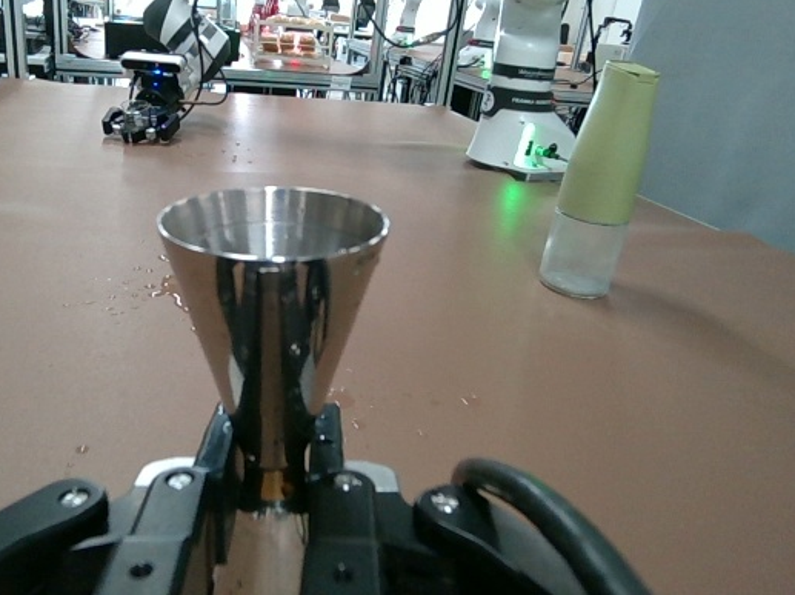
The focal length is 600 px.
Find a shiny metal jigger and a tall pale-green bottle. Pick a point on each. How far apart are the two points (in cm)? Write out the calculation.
Shiny metal jigger: at (272, 303), depth: about 11.1 cm
Tall pale-green bottle: at (602, 180), depth: about 57.3 cm
Offset across the image: about 29.3 cm
Depth offset = 57.3 - 11.1 = 46.2 cm
Straight-line distance = sqrt(offset across the image^2 + depth offset^2) = sqrt(29.3^2 + 46.2^2) = 54.7 cm
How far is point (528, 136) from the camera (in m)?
1.056
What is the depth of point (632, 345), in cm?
53.5
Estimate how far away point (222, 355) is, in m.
0.124
